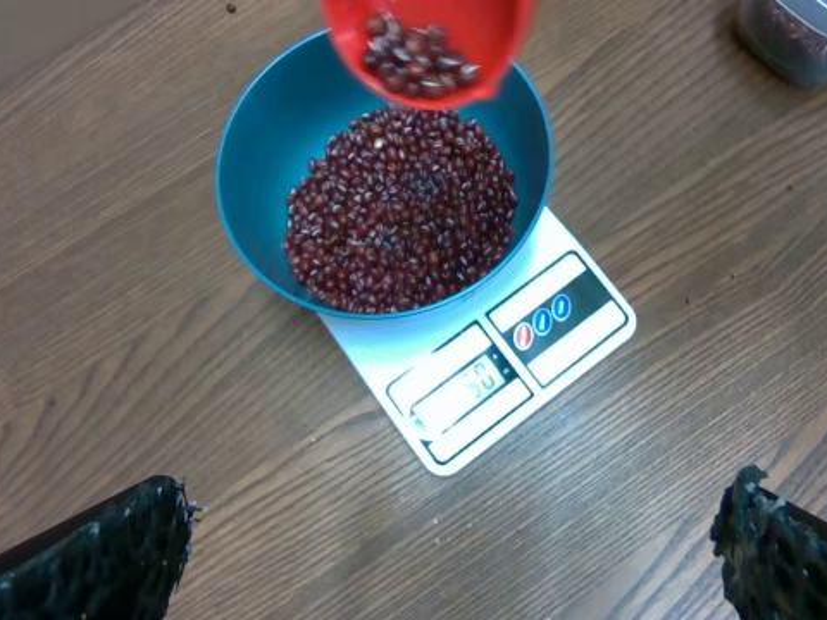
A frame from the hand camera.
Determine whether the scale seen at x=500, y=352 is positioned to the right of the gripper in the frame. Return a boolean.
True

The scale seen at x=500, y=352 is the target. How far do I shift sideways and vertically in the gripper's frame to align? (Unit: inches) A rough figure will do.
It's 1 inch to the right and 4 inches down in the gripper's frame.

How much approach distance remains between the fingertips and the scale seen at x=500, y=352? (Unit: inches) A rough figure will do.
Estimated 8 inches.

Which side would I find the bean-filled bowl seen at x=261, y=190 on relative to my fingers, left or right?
Left!

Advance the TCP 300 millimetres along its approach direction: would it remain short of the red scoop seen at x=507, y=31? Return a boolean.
False

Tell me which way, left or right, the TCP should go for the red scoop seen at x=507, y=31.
Pretty sure it's right.

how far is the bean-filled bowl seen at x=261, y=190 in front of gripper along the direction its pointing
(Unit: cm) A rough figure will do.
24 centimetres from the fingertips.

